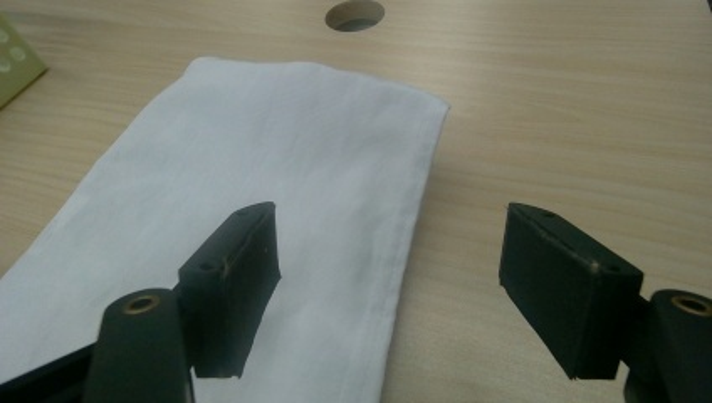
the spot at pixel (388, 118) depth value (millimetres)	173
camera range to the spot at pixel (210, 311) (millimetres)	68
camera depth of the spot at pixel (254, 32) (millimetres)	308
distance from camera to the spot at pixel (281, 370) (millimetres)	151
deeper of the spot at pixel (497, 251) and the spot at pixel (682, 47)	spot at pixel (682, 47)
